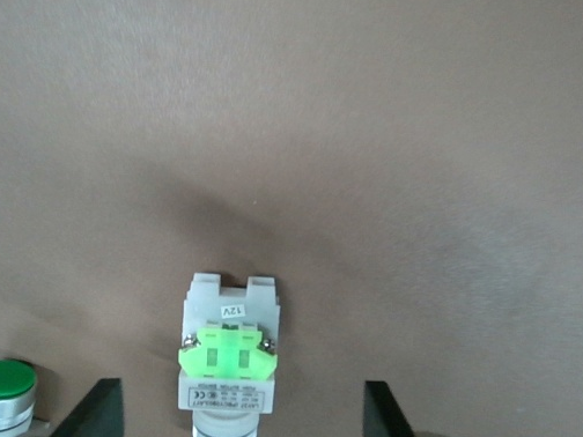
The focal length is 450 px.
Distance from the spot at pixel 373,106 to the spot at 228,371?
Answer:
about 11.8 centimetres
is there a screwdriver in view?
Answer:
No, no screwdriver visible.
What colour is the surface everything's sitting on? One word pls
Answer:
Brown
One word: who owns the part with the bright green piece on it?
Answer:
Unknown
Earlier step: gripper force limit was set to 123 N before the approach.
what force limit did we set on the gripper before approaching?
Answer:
123 N
